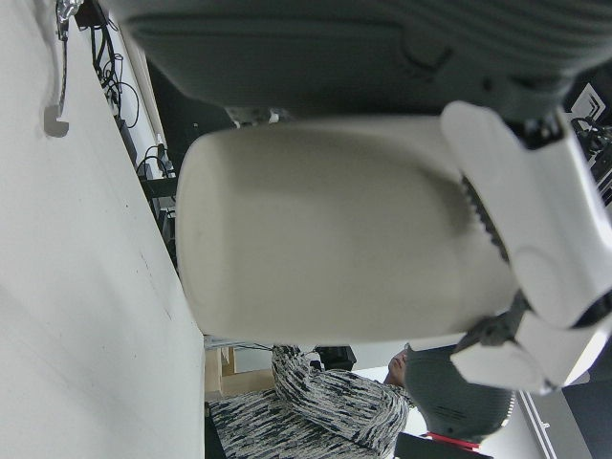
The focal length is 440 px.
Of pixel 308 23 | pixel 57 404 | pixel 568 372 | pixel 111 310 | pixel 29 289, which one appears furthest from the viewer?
pixel 111 310

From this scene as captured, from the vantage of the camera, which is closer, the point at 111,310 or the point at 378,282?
the point at 378,282

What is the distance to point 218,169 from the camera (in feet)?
0.340

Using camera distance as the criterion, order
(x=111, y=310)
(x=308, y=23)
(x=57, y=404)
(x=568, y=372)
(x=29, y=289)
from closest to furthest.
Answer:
1. (x=308, y=23)
2. (x=568, y=372)
3. (x=29, y=289)
4. (x=57, y=404)
5. (x=111, y=310)

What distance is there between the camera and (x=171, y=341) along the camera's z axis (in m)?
0.911

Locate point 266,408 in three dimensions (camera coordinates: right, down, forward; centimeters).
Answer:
(-11.9, 52.7, 128.6)

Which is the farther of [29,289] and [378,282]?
[29,289]

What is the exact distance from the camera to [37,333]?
385 millimetres

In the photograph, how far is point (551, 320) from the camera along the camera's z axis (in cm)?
8.8

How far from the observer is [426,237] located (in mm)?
106

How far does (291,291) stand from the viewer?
104 millimetres

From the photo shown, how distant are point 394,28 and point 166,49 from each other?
0.041 meters

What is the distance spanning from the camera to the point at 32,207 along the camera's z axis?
396 millimetres

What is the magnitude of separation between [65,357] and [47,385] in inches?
1.71

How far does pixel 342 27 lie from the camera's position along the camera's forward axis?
74mm

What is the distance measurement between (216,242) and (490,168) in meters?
0.061

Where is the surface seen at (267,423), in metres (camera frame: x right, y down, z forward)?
(-0.115, 0.559, 1.263)

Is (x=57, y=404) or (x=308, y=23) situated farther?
(x=57, y=404)

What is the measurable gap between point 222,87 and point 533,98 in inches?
2.30

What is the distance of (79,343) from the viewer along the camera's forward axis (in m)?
0.468

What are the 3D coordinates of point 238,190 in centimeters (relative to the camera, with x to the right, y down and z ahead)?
(-1.6, -0.9, 10.2)

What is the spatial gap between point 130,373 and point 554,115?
0.668 metres

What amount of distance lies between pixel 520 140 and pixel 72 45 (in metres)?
0.579
